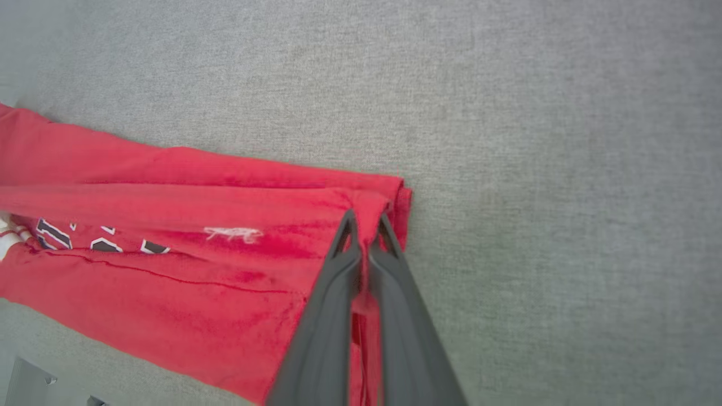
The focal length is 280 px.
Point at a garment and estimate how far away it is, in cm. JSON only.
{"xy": [189, 232], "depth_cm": 16.5}
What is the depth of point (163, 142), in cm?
19.3
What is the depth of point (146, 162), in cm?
18.4
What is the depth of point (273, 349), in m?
0.144
